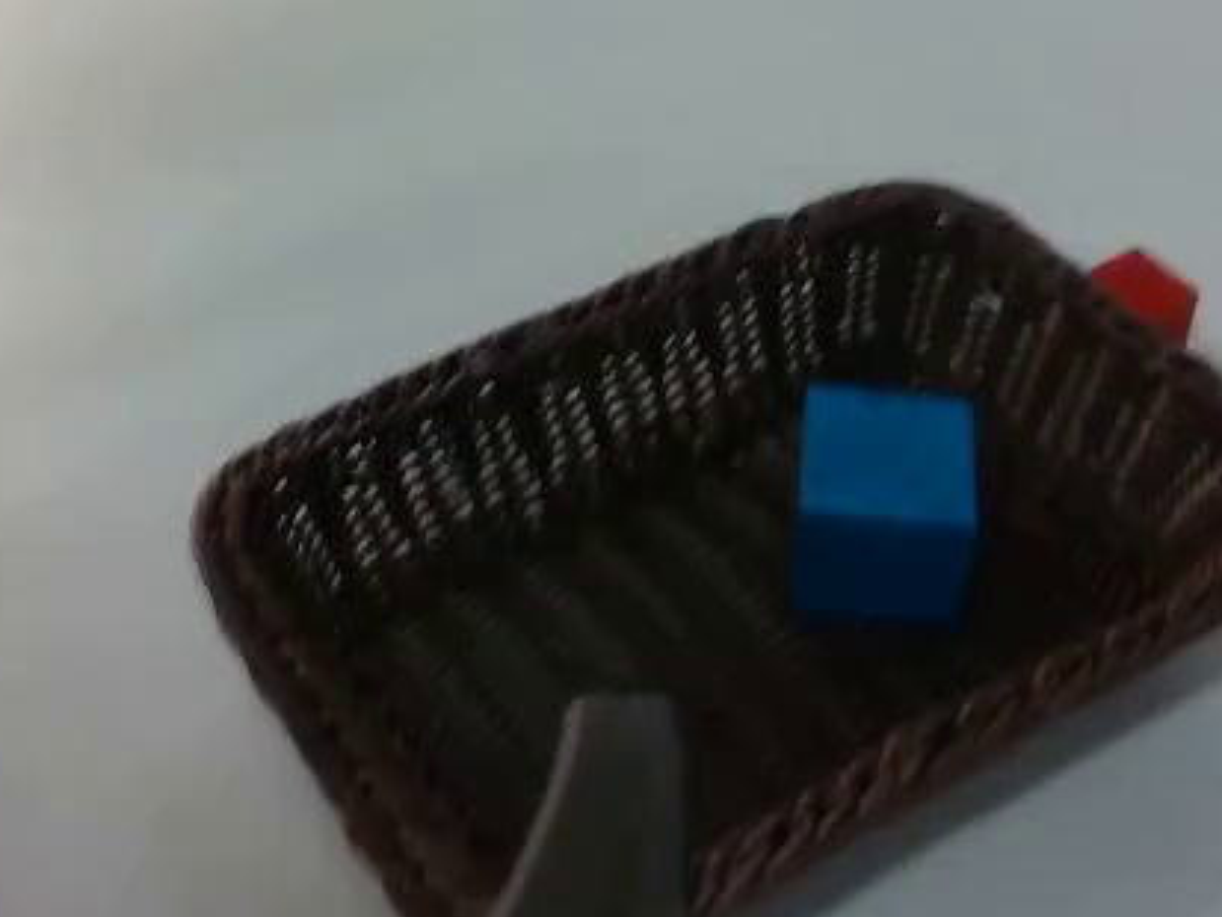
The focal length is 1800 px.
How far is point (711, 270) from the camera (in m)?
0.578
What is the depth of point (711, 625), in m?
0.547
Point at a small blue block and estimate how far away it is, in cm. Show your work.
Location: (889, 457)
Edges: (880, 616), (889, 388)
Apparent size = sqrt((889 - 880)^2 + (616 - 388)^2) = 228 px
Physical size ≈ 6.7 cm
Depth = focal length * physical size / apparent size = 1800 * 6.7 / 228 = 52.9 cm
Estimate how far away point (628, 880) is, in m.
0.090
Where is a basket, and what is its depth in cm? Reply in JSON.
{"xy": [539, 522], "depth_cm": 57.4}
